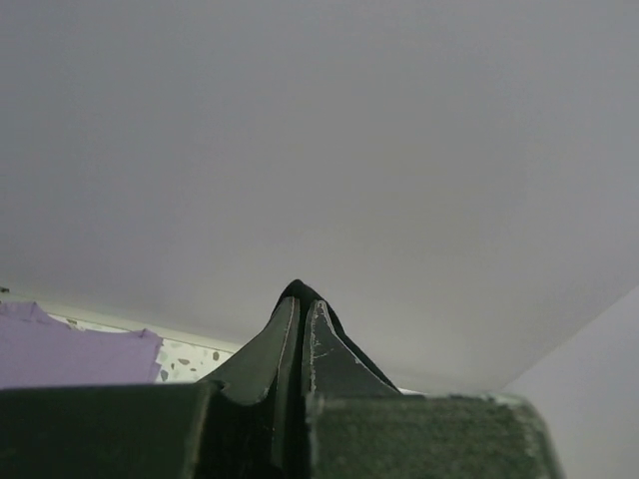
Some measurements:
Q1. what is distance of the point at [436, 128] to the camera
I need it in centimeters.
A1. ~54.7 cm.

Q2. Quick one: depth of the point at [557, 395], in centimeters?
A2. ~91.3 cm.

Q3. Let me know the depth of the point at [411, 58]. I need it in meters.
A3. ~0.484 m.

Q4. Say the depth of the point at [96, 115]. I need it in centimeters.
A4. ~48.6 cm.

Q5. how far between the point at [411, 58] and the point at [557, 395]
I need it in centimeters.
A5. ~85.6 cm.

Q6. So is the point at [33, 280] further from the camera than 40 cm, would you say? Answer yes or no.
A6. Yes.

